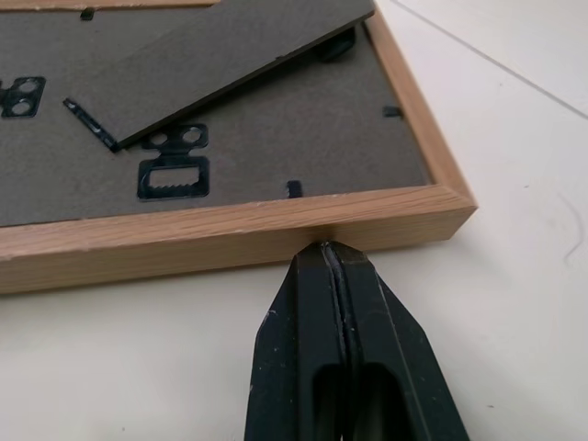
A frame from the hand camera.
Prompt: Checking: how far is point <164, 320> from my camera right now? Use cm. Digits only.
Response: 10.4

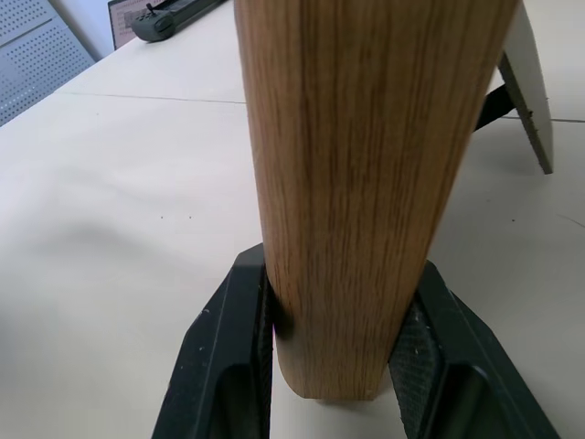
Prompt: Checking: how far is point <398, 370> from my camera right now? Use cm. Digits only.
Response: 7.6

